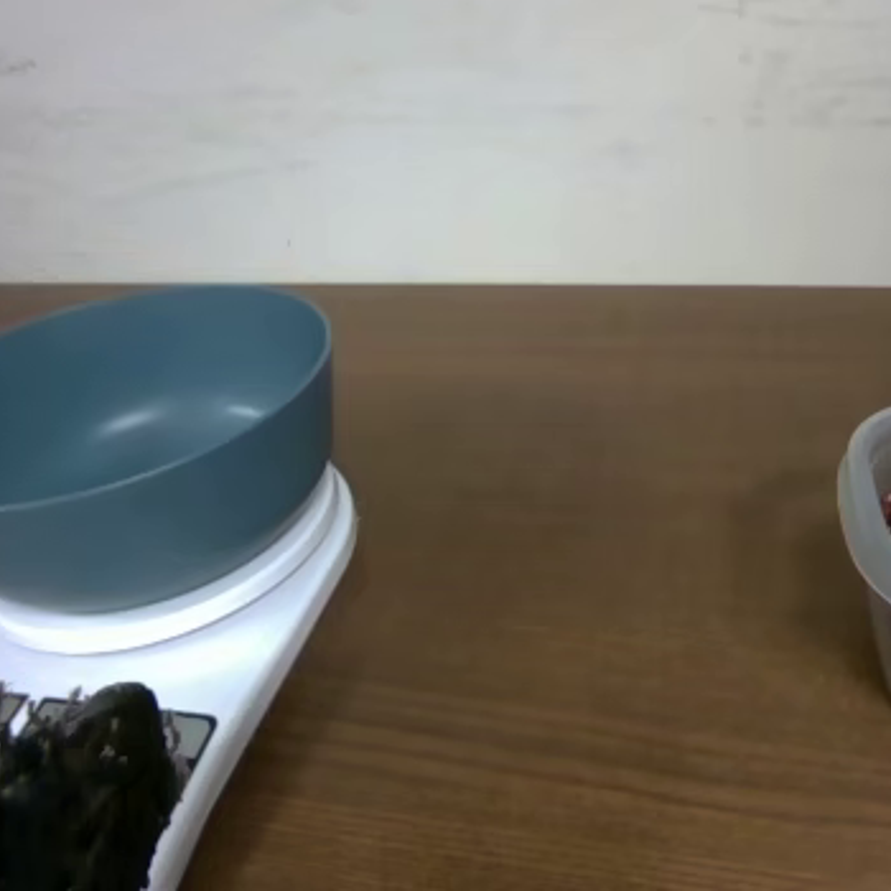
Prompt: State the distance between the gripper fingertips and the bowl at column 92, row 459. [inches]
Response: 13.6

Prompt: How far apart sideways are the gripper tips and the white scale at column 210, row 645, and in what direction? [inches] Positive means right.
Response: -5.2

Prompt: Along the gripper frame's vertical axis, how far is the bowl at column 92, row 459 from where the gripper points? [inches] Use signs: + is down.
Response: 3.6

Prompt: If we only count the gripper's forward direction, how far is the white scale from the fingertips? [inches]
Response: 6.5

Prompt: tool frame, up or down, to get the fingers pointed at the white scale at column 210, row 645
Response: down

